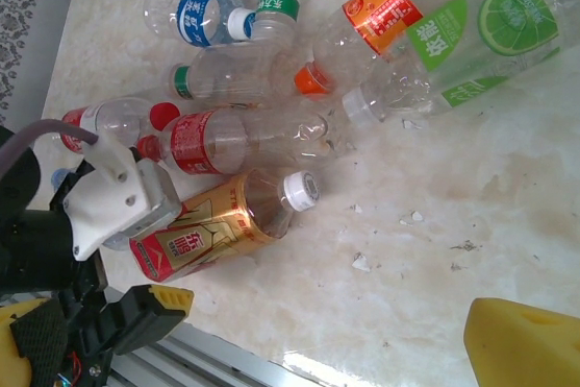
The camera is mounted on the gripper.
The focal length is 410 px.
<question>Can the hand, opened 1.4 cm, get around the white cap located at (300,188)?</question>
<answer>nope</answer>
<question>What's the range from the camera to the white cap located at (300,188)? A rough figure will do.</question>
<answer>The white cap located at (300,188) sits 32 cm from the camera.</answer>
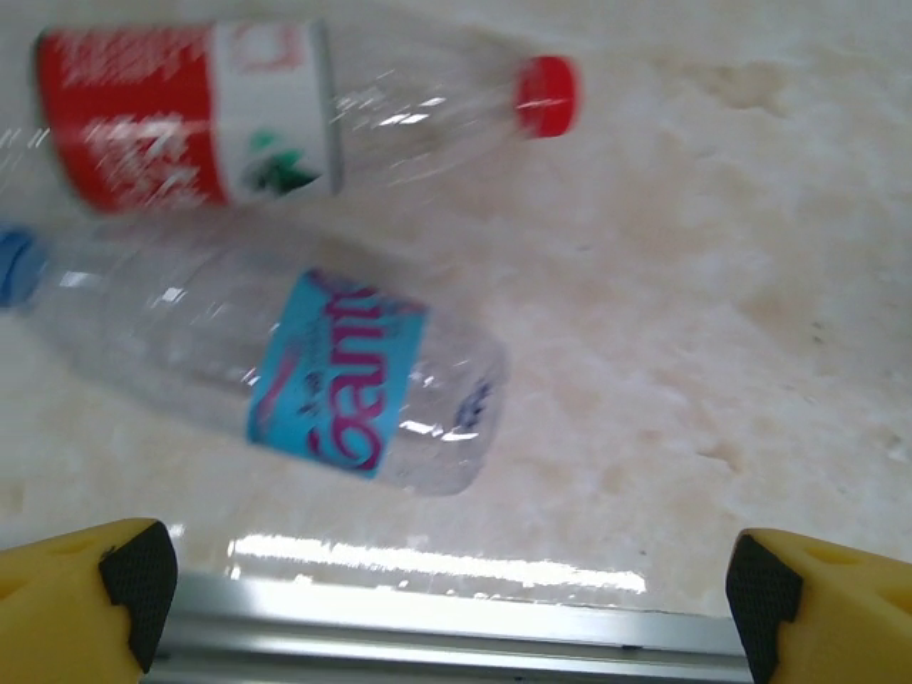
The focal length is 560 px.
<question>Can the hand, opened 4 cm, get around the red cap?</question>
<answer>yep</answer>
<question>What's the range from the camera to the bottle located at (334,371)? A rough figure will do.</question>
<answer>The bottle located at (334,371) sits 18 cm from the camera.</answer>
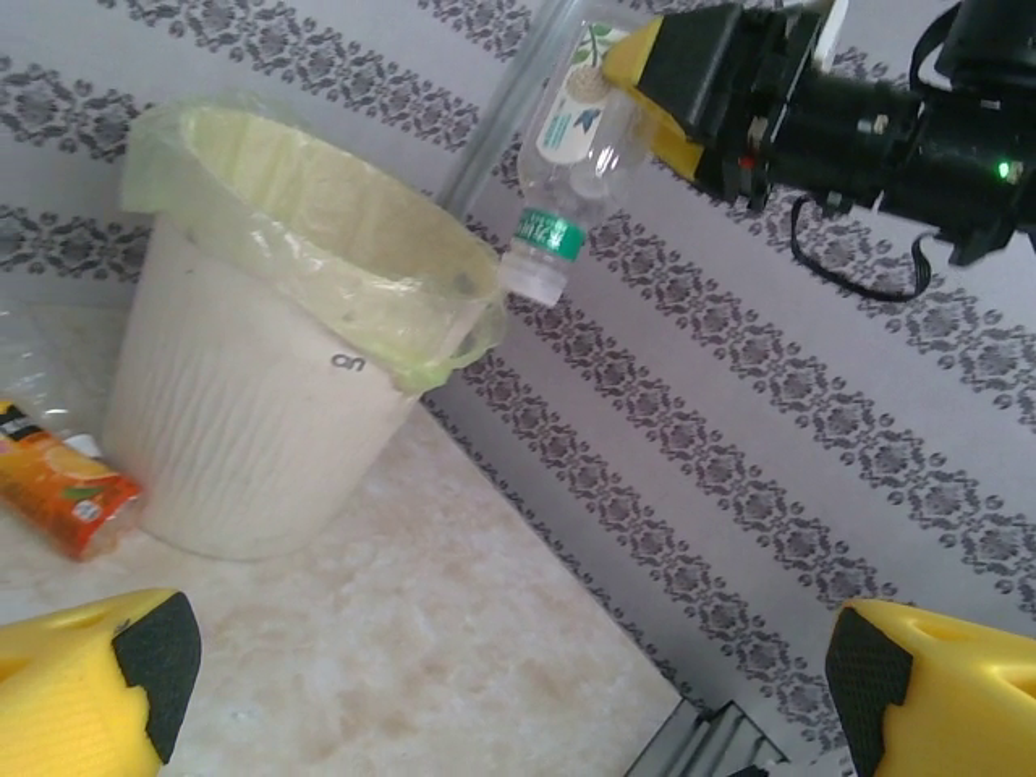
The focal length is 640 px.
<question>Can the hand, opened 59 cm, get around the bin?</question>
<answer>yep</answer>
<question>What's the range from the camera to the white cap located at (526,275)? A rough figure will do.</question>
<answer>The white cap located at (526,275) sits 37 cm from the camera.</answer>
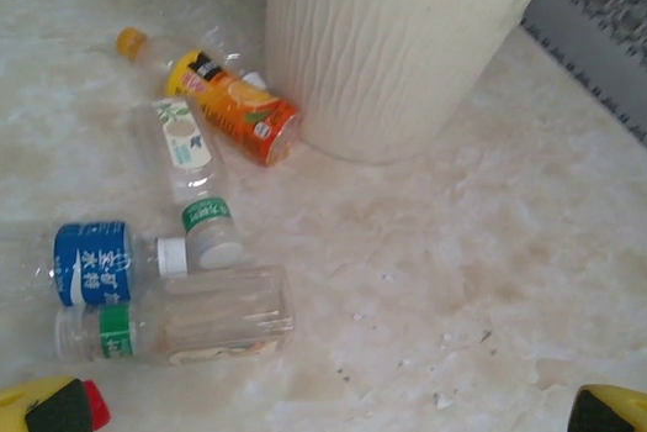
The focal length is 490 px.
<question>Can the hand, opened 3.4 cm, get around the bottle located at (233,312)?</question>
<answer>nope</answer>
<question>What's the range from the camera to the white cap located at (170,248)? A rough figure will do.</question>
<answer>The white cap located at (170,248) sits 37 cm from the camera.</answer>
